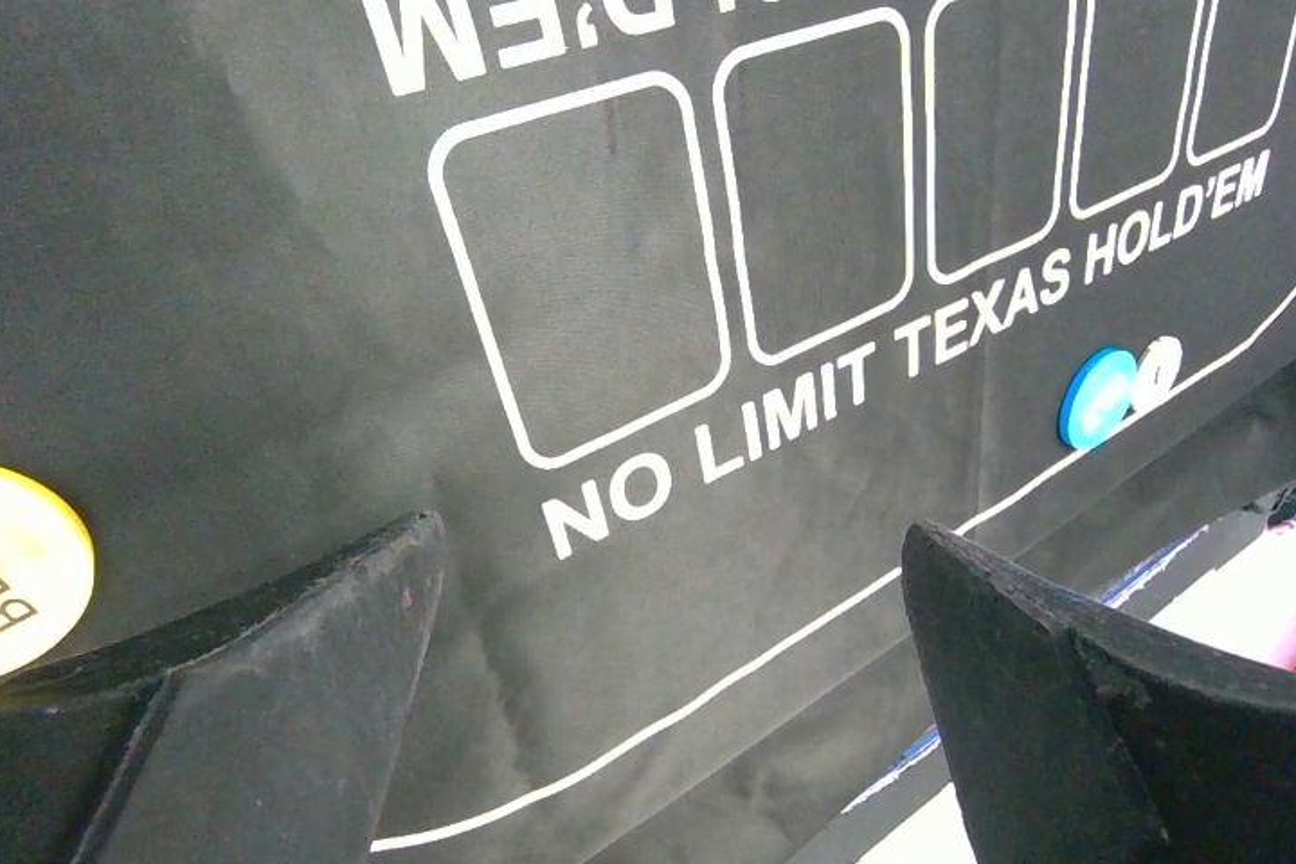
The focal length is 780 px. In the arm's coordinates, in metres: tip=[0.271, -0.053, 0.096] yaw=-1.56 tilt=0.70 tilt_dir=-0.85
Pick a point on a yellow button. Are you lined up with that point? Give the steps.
Yellow button: pixel (13, 557)
Spot straight below the gripper: (515, 399)
Gap right in the picture ≈ -0.111 m
Gap up in the picture ≈ -0.009 m
Picture right, in the arm's axes = (cos(yaw), sin(yaw)) = (cos(-1.56), sin(-1.56)) = (0.011, -1.000)
Picture up, in the arm's axes = (-sin(yaw), cos(yaw)) = (1.000, 0.011)
Move = gap right × picture right + gap up × picture up = -0.111 × (0.011, -1.000) + (-0.009) × (1.000, 0.011) = (-0.010, 0.111) m
Goal = tip + move = (0.271, -0.053) + (-0.010, 0.111) = (0.261, 0.058) m
Length of the move = √((-0.010)² + 0.111²) = 0.111 m
Lined up (within 0.02 m)? 0.111 ≥ 0.02, so no
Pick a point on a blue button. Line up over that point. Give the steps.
Blue button: pixel (1100, 395)
Spot straight below the gripper: (515, 399)
Gap right in the picture ≈ 0.281 m
Gap up in the picture ≈ -0.056 m
Picture right, in the arm's axes = (cos(yaw), sin(yaw)) = (cos(-1.56), sin(-1.56)) = (0.011, -1.000)
Picture up, in the arm's axes = (-sin(yaw), cos(yaw)) = (1.000, 0.011)
Move = gap right × picture right + gap up × picture up = 0.281 × (0.011, -1.000) + (-0.056) × (1.000, 0.011) = (-0.053, -0.282) m
Goal = tip + move = (0.271, -0.053) + (-0.053, -0.282) = (0.218, -0.335) m
Length of the move = √((-0.053)² + (-0.282)²) = 0.287 m
Lined up before the move (within 0.02 m)? 0.287 ≥ 0.02, so no
